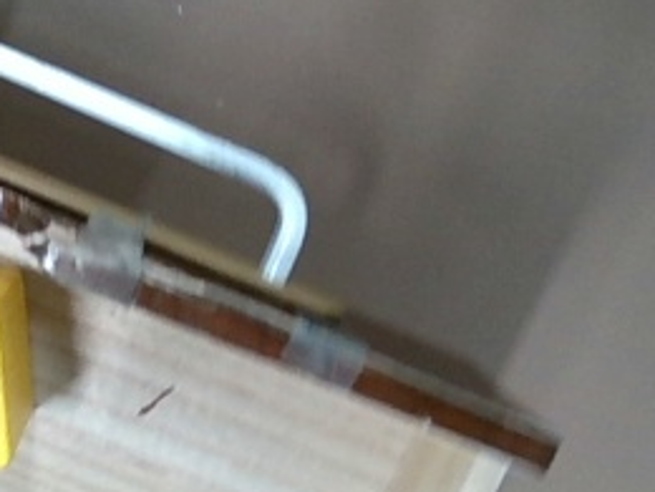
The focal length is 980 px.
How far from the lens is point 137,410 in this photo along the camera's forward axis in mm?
319

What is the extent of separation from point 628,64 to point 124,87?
21.2 centimetres

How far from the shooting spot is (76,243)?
242 millimetres

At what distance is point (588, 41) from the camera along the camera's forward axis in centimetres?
42.7

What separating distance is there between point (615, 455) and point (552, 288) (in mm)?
86

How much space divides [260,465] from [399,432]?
0.047 metres

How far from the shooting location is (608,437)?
0.469 metres

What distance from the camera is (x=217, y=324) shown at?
0.809 feet

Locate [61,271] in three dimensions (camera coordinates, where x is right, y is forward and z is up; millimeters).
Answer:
(-67, 240, -6)

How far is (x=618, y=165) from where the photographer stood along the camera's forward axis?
1.445 ft

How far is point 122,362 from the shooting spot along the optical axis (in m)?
0.315

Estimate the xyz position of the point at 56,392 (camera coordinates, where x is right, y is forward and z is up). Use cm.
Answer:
(-8.9, 31.4, -4.8)

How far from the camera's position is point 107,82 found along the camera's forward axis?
40.6 centimetres

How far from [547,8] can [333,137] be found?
0.337 ft

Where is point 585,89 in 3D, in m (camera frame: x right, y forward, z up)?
(0.107, 0.431, 0.066)

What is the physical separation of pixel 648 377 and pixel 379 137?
0.165m

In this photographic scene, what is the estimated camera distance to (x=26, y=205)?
250 millimetres

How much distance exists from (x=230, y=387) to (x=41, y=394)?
0.063 m
